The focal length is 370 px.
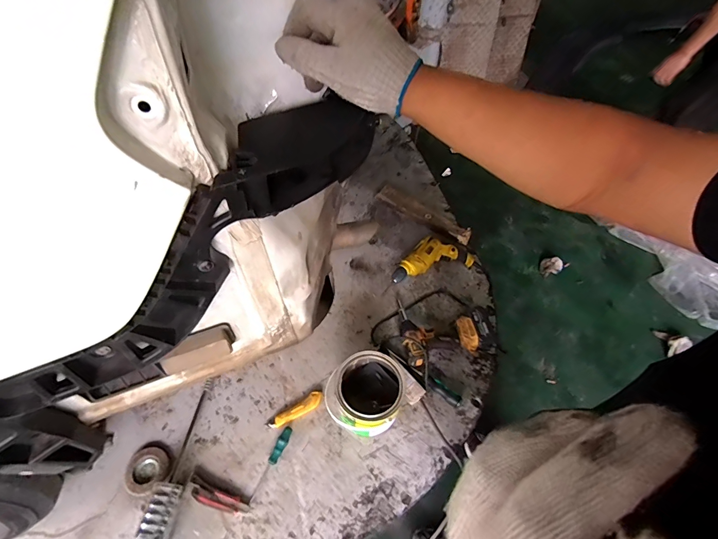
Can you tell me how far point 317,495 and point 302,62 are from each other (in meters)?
0.857

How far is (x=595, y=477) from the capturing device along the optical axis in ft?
0.384

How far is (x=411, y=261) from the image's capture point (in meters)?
1.155

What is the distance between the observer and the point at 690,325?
165.6cm

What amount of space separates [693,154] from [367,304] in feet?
2.882

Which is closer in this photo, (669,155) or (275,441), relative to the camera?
(669,155)

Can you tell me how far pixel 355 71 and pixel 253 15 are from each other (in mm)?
112

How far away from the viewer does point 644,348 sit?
161.4 cm

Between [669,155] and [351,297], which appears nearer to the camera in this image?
[669,155]

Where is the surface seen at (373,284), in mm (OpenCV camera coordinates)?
(44, 46, 1168)

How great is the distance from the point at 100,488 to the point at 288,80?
3.078 ft

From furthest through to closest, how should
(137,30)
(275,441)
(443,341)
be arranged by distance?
(443,341)
(275,441)
(137,30)

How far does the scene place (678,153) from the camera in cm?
31.1

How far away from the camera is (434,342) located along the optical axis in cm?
100.7

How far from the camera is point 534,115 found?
354 mm

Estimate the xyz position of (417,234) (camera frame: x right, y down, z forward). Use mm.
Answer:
(206, -121, 1299)

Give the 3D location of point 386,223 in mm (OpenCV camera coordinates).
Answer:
(98, -162, 1319)

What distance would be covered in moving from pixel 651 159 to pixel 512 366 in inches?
55.31

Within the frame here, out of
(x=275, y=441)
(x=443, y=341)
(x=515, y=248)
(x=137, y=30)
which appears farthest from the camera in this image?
(x=515, y=248)

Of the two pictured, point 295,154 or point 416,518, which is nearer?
point 295,154

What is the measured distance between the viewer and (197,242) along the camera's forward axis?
33.1 cm

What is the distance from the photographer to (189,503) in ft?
2.667

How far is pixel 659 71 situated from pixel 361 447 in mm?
1893
